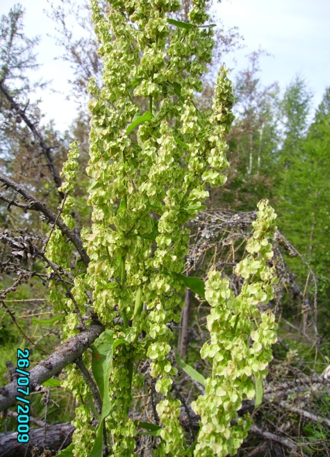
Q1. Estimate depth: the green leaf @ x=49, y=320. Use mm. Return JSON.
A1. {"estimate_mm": 723}

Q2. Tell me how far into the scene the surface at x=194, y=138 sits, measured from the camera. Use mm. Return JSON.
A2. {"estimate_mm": 664}

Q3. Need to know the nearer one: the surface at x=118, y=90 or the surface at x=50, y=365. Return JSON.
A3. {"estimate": "surface at x=50, y=365"}

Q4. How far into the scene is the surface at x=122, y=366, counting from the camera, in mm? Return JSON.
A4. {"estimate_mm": 679}

